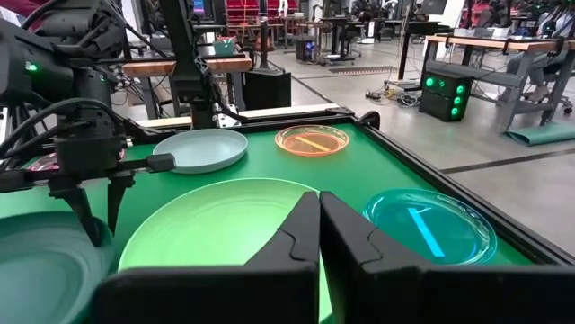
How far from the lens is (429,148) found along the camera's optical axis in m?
3.01

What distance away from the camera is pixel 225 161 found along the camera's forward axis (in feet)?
1.78

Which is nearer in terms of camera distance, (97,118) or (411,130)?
(97,118)

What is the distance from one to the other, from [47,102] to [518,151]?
3740 millimetres

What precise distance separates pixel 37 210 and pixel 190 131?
12.14 inches

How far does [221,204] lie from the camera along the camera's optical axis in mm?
400

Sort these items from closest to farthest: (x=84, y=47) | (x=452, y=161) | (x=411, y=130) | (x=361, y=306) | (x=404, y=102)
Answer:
(x=361, y=306) < (x=84, y=47) < (x=452, y=161) < (x=411, y=130) < (x=404, y=102)

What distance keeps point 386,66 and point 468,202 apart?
5498 millimetres

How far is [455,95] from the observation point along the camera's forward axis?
140.06 inches

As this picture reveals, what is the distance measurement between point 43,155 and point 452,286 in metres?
0.80

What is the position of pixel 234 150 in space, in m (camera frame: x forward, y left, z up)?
(0.611, 0.110, 0.026)

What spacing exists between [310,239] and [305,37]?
236.25 inches

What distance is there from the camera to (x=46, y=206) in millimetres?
441

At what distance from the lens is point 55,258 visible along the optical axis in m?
0.34

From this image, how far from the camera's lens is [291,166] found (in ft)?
1.83

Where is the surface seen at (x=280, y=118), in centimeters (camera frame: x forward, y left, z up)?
(77.2, 1.8, 11.8)

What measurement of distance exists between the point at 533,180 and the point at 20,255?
3.19m

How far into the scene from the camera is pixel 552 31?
10.005 feet

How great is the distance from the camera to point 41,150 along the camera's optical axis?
0.61 meters

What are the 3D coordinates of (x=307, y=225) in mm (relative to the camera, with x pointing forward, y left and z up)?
(77, -5, -16)

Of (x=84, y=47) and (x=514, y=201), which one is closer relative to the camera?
(x=84, y=47)

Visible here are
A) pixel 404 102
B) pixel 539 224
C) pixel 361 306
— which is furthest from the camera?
pixel 404 102

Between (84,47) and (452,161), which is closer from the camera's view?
(84,47)
